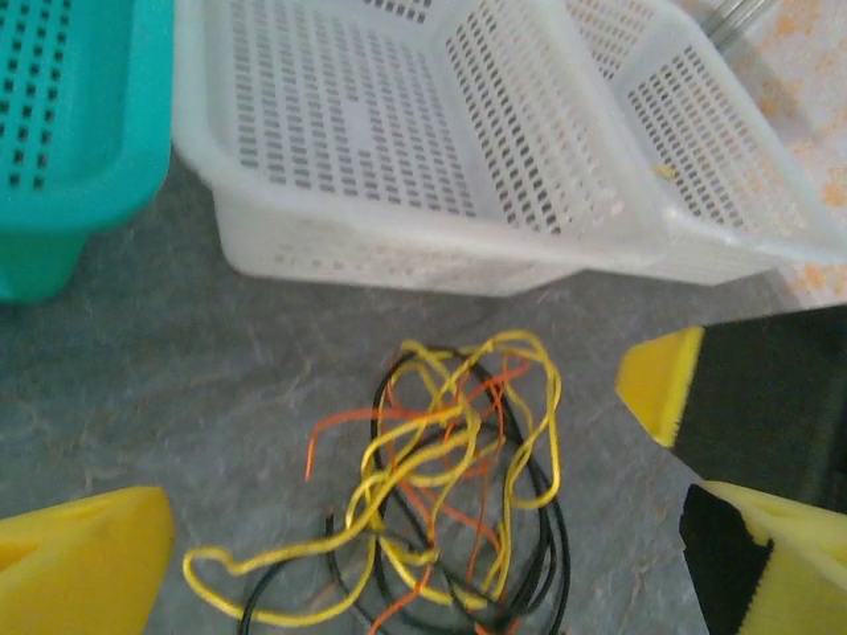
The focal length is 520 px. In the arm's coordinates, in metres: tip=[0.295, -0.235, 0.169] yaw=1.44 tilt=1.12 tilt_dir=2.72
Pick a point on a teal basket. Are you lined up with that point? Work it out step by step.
Teal basket: pixel (86, 65)
Going straight down, the gripper lands at: (234, 596)
Gap right in the picture ≈ -0.130 m
Gap up in the picture ≈ 0.245 m
Picture right, in the arm's axes = (cos(yaw), sin(yaw)) = (cos(1.44), sin(1.44)) = (0.130, 0.991)
Picture up, in the arm's axes = (-sin(yaw), cos(yaw)) = (-0.991, 0.130)
Move = gap right * picture right + gap up * picture up = -0.130 * (0.130, 0.991) + 0.245 * (-0.991, 0.130) = (-0.260, -0.097) m
Target = tip + move = (0.295, -0.235) + (-0.260, -0.097) = (0.035, -0.332) m
Distance to move = sqrt((-0.260)^2 + (-0.097)^2) = 0.278 m
Lined up (within 0.02 m)? 0.278 >= 0.02, so no
